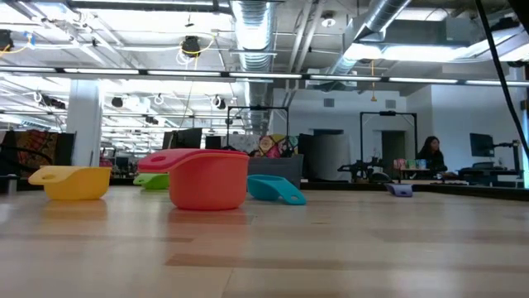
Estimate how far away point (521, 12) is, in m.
0.33
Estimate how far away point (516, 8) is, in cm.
32.9
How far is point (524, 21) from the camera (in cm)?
33.3
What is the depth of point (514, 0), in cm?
32.4
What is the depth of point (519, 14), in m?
0.33
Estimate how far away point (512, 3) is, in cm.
32.8
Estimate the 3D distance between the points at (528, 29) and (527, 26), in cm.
0.5
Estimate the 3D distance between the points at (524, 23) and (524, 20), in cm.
0.4
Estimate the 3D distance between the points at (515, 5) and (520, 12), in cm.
1.1
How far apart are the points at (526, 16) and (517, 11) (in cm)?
1.1
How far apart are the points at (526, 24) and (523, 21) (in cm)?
0.4
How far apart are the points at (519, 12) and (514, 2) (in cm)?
1.3
